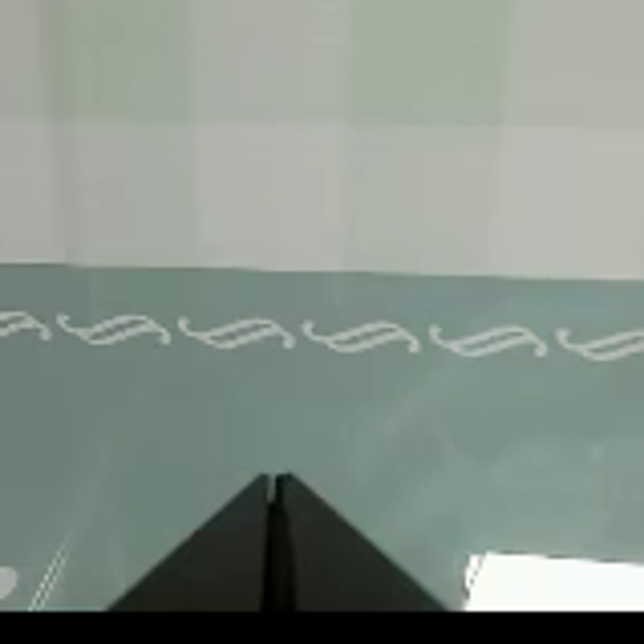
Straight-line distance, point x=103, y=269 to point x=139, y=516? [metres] around 0.085 meters
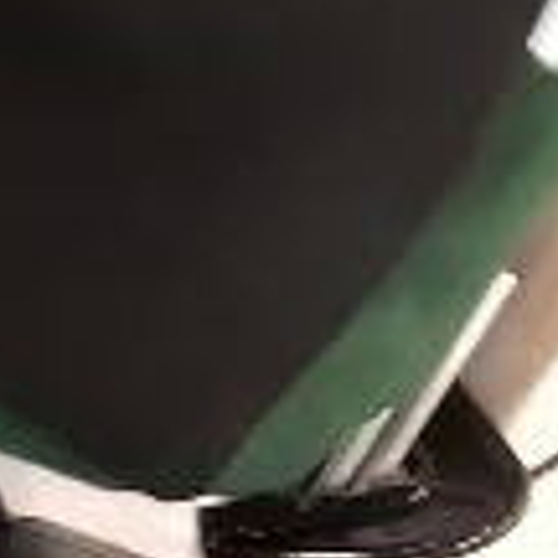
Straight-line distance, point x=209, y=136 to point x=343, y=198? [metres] around 0.048 meters
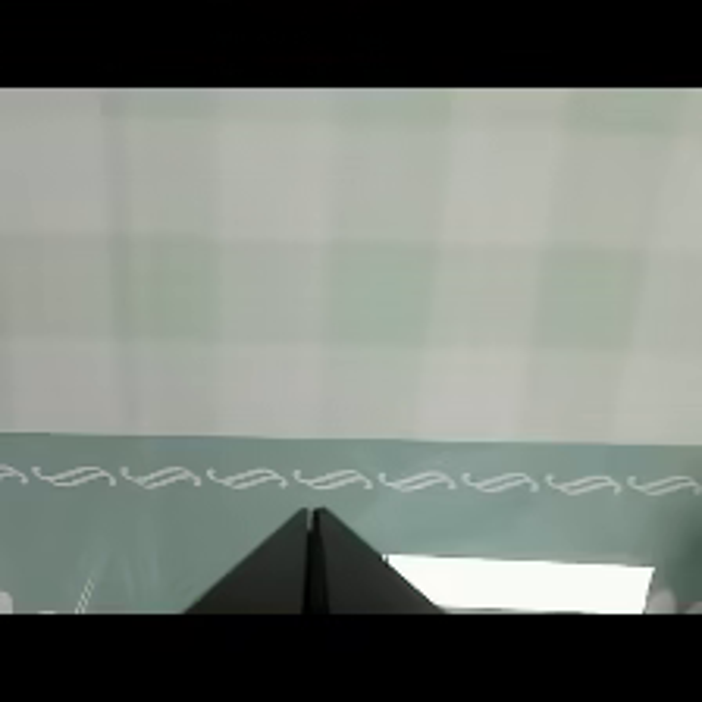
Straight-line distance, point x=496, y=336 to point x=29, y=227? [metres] around 0.193 meters
